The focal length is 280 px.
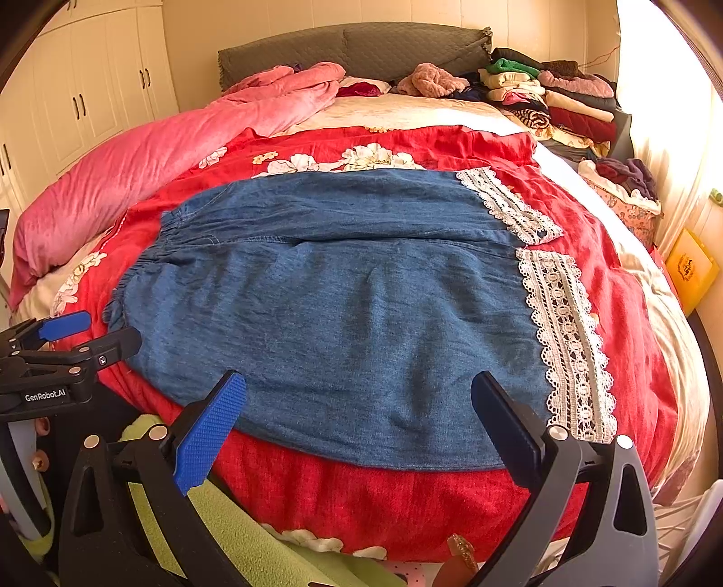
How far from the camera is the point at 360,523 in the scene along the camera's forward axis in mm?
142

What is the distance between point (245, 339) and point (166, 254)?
0.599ft

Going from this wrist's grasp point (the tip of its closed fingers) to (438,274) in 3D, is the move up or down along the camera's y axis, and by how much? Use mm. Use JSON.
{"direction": "up", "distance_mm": 57}

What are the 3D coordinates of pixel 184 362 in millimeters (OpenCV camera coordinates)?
(-141, 53, 190)

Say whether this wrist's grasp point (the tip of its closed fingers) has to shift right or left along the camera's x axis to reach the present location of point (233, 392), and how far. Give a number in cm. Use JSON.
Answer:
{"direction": "left", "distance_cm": 5.0}

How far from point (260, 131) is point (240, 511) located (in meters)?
0.871

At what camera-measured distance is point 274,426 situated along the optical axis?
158 millimetres

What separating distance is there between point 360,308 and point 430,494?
0.147 meters

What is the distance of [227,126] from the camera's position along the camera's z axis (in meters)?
0.596

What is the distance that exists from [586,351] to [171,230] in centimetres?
50.4

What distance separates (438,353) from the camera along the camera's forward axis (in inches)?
7.43

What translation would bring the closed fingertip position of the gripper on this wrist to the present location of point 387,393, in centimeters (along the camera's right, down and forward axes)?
(1.7, 2.5, 4.2)

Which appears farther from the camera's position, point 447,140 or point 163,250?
point 447,140

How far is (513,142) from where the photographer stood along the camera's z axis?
437 millimetres

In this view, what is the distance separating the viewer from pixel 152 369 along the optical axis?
0.180 m

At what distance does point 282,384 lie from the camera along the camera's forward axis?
179 millimetres

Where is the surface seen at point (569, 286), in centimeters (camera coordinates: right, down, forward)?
(20.1, -1.0, 21.0)

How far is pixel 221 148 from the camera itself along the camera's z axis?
59.2 centimetres

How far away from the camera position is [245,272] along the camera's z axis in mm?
248

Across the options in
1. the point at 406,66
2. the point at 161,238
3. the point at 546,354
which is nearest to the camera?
the point at 546,354

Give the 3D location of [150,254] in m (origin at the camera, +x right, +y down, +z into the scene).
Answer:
(-0.268, -0.056, 0.281)

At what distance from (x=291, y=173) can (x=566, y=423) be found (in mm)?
434

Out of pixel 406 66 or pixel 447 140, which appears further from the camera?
pixel 406 66

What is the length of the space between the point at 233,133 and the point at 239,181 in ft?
1.318

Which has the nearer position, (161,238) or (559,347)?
(559,347)

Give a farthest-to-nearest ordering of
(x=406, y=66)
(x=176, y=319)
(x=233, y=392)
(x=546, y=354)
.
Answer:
(x=406, y=66)
(x=176, y=319)
(x=546, y=354)
(x=233, y=392)

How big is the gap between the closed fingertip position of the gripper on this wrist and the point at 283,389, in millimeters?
76
